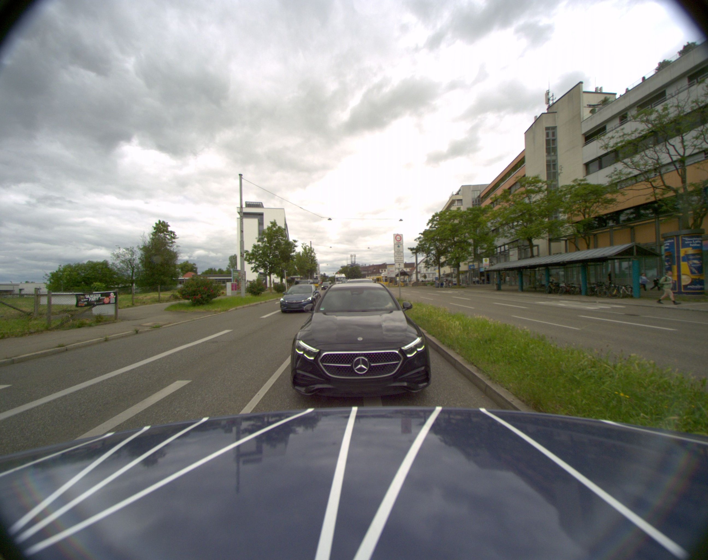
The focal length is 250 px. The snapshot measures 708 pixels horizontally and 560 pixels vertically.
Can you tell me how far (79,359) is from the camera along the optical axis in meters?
5.96

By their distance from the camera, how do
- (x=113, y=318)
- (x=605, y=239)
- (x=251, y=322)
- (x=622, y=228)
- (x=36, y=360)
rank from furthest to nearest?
(x=605, y=239)
(x=622, y=228)
(x=113, y=318)
(x=251, y=322)
(x=36, y=360)

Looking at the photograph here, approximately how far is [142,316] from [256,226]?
66668 mm

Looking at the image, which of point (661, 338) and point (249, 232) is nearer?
point (661, 338)

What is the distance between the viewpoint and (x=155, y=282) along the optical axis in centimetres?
4690

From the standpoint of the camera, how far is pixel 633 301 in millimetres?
15943

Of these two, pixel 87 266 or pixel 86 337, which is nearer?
pixel 86 337

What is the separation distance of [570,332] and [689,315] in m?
9.45

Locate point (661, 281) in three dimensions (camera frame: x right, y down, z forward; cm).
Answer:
(1690, -7, 1375)

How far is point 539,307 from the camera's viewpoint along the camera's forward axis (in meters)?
15.4

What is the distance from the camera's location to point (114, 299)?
33.4 feet

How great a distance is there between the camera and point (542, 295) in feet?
72.0

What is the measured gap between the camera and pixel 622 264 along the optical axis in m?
25.6

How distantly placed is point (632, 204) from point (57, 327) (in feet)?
138

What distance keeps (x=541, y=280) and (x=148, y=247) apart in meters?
62.1

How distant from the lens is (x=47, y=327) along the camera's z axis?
9.15 metres

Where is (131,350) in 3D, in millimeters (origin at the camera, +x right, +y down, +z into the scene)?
(-5972, 1814, 6636)

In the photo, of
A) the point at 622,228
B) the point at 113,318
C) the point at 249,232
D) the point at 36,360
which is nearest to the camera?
the point at 36,360

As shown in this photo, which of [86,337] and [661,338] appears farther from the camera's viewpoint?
[86,337]

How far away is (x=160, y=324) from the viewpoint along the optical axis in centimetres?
1041

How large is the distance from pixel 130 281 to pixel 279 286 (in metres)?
31.7

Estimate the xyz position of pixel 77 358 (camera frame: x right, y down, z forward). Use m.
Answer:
(-6.75, 1.85, 6.04)

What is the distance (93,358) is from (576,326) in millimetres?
14733
